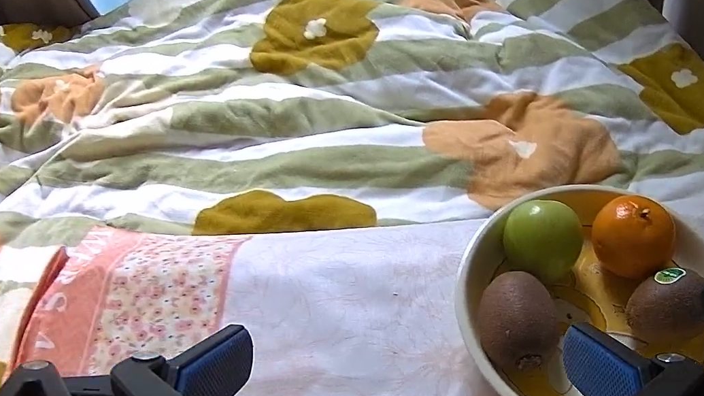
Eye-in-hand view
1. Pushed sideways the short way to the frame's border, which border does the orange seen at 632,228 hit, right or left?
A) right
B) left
A
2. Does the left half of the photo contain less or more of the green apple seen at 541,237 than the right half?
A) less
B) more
A
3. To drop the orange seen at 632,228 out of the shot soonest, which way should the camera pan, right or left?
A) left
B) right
A
